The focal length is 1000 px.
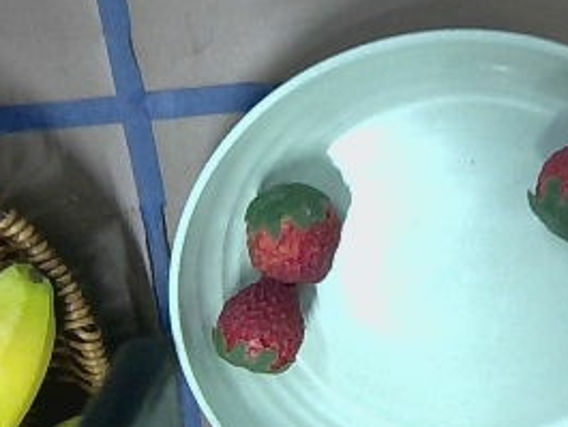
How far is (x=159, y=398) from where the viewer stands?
13.7 cm

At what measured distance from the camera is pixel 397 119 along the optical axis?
32.5 cm

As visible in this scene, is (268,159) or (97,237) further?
(97,237)

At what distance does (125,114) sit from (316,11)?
77 mm

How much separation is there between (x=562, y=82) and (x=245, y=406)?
0.16m

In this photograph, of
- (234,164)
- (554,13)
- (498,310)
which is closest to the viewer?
(554,13)

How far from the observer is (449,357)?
36.6 cm

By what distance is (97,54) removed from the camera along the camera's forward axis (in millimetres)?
342

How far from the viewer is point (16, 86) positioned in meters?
0.35

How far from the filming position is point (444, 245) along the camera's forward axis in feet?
1.14

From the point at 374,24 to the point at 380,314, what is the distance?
10.6 cm

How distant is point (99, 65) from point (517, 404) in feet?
0.63

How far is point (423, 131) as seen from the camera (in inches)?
12.89

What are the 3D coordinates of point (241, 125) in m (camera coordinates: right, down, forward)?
(-0.013, -0.028, 0.315)

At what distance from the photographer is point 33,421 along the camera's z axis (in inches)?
14.83

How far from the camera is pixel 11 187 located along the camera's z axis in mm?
370

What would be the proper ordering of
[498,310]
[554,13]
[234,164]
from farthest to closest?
1. [498,310]
2. [234,164]
3. [554,13]

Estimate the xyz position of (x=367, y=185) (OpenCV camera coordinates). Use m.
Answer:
(0.028, -0.009, 0.340)

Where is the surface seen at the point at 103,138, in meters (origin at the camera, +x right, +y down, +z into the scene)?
(-0.062, -0.026, 0.356)

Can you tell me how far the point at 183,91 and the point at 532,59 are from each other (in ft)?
0.39

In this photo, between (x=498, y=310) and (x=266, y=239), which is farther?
(x=498, y=310)

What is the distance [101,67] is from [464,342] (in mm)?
159
